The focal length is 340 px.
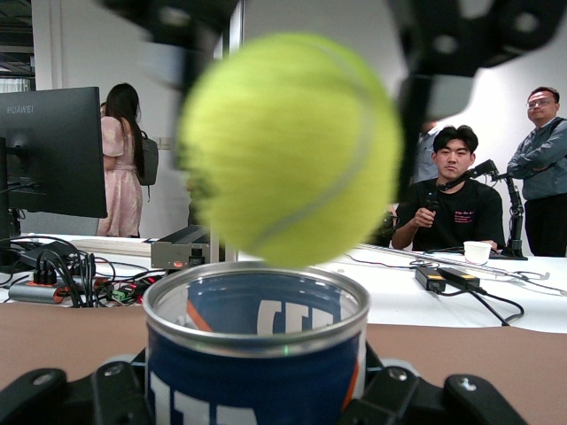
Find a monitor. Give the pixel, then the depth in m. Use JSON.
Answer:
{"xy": [54, 150], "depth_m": 0.849}

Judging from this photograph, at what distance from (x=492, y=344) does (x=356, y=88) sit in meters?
0.559

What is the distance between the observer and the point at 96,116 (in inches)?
31.07

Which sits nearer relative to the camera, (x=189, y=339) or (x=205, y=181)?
(x=189, y=339)

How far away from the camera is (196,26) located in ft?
0.420

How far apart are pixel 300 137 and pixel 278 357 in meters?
0.066

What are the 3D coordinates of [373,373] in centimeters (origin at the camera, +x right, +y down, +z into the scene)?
(2.9, 5.2, 11.2)

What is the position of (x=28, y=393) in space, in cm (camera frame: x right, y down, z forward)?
(-7.2, 5.0, 9.6)

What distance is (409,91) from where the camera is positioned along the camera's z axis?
0.491 ft

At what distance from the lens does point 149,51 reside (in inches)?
5.42

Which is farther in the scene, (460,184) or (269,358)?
(460,184)

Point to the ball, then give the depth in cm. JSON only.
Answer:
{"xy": [289, 145], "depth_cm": 11.0}

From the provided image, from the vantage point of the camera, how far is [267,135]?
0.359 ft

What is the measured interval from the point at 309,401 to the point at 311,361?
1.1 cm

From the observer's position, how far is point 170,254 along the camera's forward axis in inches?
26.35

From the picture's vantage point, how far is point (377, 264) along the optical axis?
1.044 metres

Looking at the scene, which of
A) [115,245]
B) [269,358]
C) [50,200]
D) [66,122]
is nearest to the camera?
[269,358]

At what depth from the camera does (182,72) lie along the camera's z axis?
0.136 metres

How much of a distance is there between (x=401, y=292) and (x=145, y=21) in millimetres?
777
